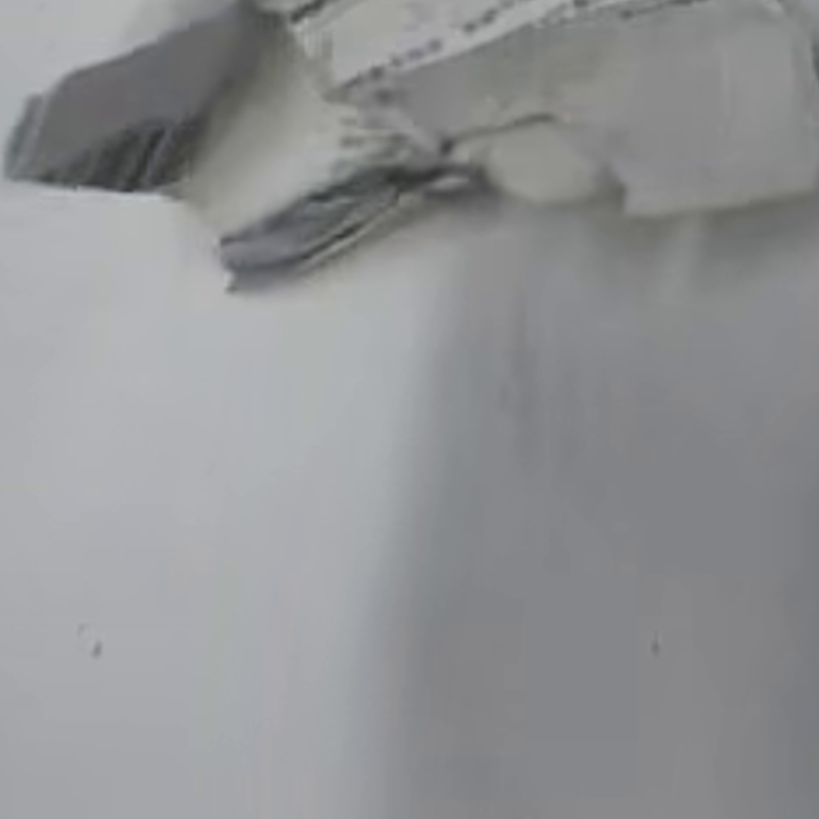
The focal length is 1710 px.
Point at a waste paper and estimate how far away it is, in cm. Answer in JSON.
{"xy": [432, 82], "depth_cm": 20.2}
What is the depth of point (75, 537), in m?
0.211
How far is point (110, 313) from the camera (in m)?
0.209
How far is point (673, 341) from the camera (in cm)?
20.0
